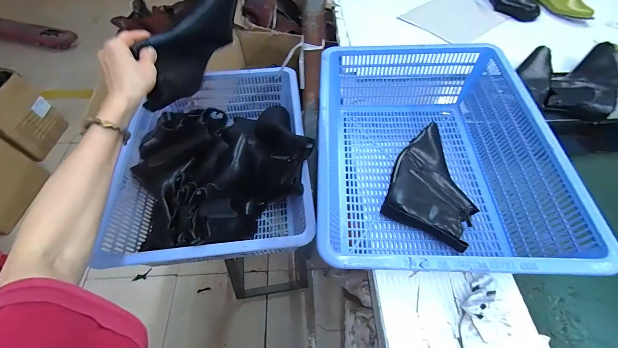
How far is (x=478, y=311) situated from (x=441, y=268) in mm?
147

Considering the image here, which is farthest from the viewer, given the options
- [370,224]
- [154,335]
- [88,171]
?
[154,335]

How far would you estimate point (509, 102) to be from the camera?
1.696ft

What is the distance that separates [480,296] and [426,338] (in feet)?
0.348

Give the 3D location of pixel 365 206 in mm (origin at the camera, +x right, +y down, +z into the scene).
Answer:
(113, 65, 541)

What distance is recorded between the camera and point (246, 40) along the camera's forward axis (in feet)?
4.572

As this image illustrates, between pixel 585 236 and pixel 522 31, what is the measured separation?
0.785 m

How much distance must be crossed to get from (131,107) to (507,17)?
1.137 metres

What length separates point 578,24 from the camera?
858mm

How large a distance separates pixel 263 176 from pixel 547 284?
1.901 ft

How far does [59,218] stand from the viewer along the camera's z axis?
0.295 meters

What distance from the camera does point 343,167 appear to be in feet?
1.942

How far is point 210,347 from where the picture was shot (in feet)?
3.433

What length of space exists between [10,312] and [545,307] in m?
0.699

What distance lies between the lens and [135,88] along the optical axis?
391 millimetres

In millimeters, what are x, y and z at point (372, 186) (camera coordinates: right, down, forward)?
(134, 26, 569)

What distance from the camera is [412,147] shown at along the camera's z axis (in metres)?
0.560

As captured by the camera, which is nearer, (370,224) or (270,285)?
(370,224)

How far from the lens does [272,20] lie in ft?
4.630

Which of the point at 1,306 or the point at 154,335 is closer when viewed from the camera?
the point at 1,306

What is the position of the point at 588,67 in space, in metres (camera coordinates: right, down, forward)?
(0.727, -0.277, 0.707)

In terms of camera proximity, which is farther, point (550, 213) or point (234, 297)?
point (234, 297)

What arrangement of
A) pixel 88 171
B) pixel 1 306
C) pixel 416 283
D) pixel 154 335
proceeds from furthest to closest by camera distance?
1. pixel 154 335
2. pixel 416 283
3. pixel 88 171
4. pixel 1 306
